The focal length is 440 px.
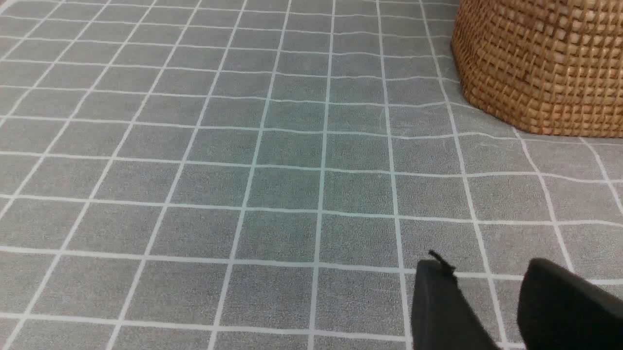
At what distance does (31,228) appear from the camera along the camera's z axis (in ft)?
0.862

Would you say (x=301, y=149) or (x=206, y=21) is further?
(x=206, y=21)

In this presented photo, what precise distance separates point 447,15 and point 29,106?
401 millimetres

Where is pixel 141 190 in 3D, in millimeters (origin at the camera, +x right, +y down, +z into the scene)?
(-110, 10, 286)

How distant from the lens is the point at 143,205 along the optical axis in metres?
0.278

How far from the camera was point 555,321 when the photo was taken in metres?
0.100

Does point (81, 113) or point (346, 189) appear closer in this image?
point (346, 189)

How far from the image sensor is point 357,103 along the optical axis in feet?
1.172

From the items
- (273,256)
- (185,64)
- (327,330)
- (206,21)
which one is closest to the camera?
(327,330)

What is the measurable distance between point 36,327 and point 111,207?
80mm

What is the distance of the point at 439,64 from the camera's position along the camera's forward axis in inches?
15.72

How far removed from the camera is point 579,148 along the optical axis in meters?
0.321

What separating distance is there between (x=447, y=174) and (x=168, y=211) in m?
0.185

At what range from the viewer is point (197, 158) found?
30.8 centimetres

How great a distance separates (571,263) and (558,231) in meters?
0.023

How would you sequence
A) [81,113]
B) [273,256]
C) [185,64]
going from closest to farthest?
[273,256]
[81,113]
[185,64]

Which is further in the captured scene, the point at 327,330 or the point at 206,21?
the point at 206,21

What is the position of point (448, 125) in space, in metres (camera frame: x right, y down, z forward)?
(0.105, -0.038, 0.338)

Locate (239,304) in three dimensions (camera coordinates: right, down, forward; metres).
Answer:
(-0.037, 0.068, 0.230)

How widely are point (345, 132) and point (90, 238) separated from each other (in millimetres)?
184

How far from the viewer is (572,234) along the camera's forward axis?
265 mm

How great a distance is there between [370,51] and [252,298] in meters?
0.272

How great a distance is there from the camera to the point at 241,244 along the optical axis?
25.7 centimetres
